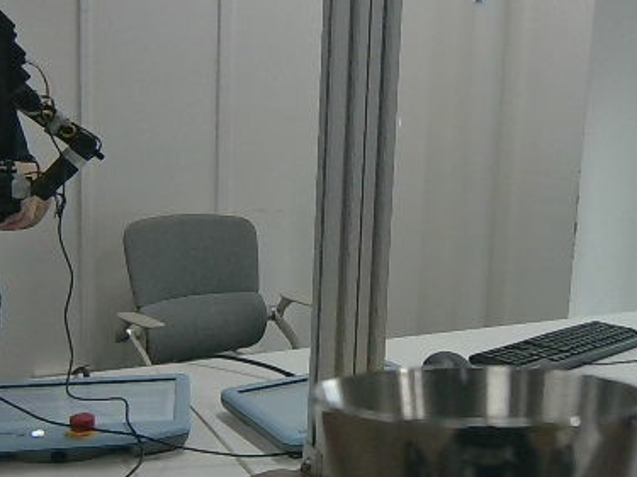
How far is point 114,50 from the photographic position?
2.451m

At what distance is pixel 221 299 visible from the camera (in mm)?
2448

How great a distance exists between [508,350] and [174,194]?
1.465m

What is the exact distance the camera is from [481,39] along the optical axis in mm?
2684

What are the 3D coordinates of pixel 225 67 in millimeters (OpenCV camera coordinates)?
(-298, -553, 2608)

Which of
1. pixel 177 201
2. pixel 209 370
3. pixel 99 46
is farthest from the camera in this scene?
pixel 177 201

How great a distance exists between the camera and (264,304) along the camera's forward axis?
2.527 metres

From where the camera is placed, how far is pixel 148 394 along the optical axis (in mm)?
1116

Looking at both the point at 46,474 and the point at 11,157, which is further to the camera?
the point at 11,157

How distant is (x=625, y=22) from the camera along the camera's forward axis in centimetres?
249.0

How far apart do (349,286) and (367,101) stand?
0.157 m

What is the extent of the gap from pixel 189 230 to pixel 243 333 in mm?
353

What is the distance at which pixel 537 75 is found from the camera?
2.618 meters

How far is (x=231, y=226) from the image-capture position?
8.195 ft

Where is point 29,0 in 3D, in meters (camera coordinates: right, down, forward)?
(-0.806, -0.669, 2.334)

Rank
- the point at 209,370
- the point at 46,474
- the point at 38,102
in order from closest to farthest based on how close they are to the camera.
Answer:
the point at 46,474 → the point at 38,102 → the point at 209,370

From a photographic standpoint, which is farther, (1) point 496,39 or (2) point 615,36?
(1) point 496,39

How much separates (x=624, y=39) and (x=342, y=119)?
215.2 centimetres

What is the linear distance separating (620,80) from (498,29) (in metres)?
0.459

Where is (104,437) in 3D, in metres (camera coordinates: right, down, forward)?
(-0.254, 0.238, 0.973)

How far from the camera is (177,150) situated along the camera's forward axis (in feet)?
8.475

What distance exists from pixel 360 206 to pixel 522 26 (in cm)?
221.2
